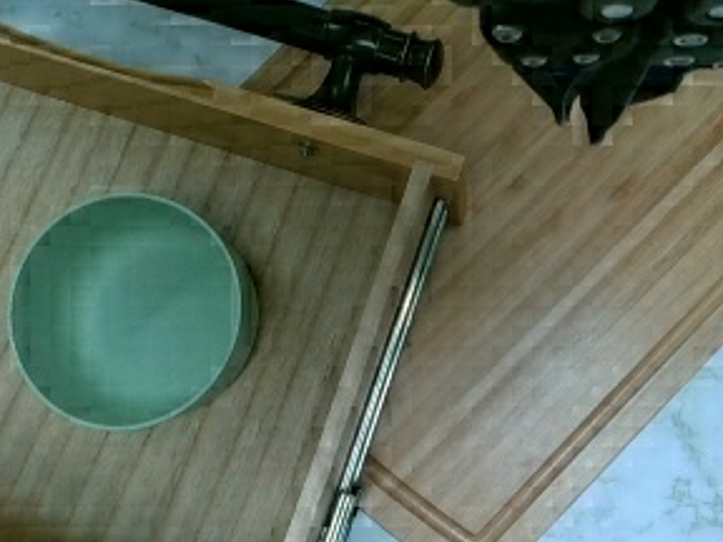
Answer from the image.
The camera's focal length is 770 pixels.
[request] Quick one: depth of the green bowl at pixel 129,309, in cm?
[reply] about 42.8 cm
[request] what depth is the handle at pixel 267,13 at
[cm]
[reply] about 38.3 cm
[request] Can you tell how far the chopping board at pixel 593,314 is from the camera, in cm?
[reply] about 40.6 cm
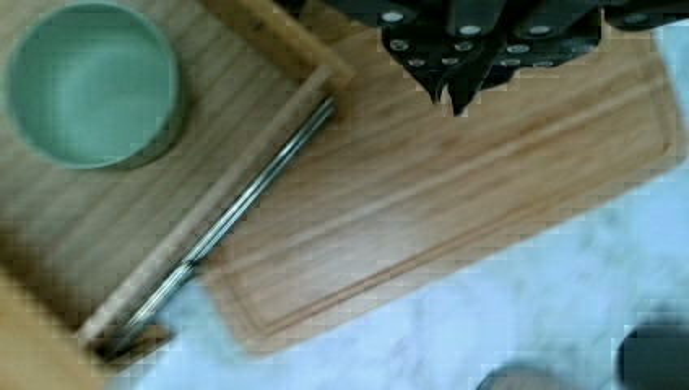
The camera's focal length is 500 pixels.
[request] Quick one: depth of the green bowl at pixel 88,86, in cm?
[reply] about 37.6 cm
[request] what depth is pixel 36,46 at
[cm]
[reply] about 34.4 cm
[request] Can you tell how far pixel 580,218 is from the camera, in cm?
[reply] about 40.4 cm
